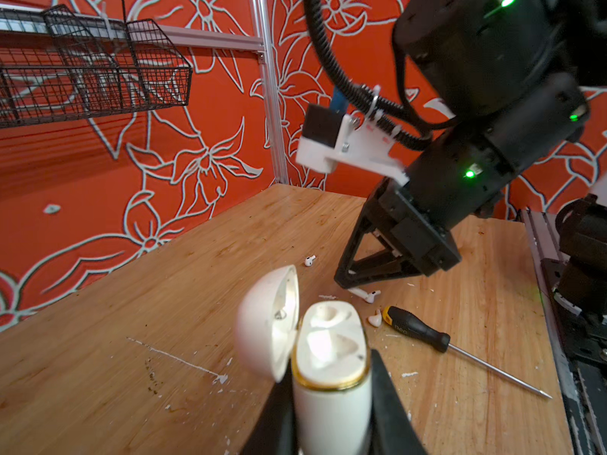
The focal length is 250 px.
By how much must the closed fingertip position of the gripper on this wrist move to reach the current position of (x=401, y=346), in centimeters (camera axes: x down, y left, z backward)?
(9.6, -11.8, -22.7)

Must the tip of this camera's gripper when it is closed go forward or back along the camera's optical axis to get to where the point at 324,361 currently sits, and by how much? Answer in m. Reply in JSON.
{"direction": "back", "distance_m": 0.029}

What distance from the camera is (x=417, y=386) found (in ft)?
0.916

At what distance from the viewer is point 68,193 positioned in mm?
502

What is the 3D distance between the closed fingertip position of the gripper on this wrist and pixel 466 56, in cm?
14.4

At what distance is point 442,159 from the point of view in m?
0.166

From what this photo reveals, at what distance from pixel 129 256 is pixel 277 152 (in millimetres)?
517

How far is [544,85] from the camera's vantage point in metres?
0.129

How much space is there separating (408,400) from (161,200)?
24.31 inches

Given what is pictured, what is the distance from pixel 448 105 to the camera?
0.144 m

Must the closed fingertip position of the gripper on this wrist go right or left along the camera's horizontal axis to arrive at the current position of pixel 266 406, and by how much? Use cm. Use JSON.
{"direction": "left", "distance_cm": 1.9}

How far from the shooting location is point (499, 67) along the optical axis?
0.368ft

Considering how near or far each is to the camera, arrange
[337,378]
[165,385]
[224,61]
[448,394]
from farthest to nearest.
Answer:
[224,61]
[165,385]
[448,394]
[337,378]

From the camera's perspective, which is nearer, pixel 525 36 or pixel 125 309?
pixel 525 36

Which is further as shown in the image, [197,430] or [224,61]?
[224,61]

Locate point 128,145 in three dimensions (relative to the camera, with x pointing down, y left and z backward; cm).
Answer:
(-15.8, 35.4, -55.9)

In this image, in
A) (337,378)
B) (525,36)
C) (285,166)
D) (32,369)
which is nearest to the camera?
(337,378)

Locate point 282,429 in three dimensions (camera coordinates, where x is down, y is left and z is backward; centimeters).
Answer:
(4.6, 0.5, -6.5)

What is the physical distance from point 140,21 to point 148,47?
0.065 m

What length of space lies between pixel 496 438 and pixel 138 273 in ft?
1.941

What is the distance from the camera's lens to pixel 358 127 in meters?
0.190

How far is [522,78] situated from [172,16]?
0.692 meters

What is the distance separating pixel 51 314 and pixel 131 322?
0.147 meters

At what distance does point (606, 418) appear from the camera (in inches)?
8.89

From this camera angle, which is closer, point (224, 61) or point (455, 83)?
point (455, 83)

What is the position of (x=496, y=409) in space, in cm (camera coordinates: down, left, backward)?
(17.5, -19.9, -24.7)

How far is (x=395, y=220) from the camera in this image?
0.542 feet
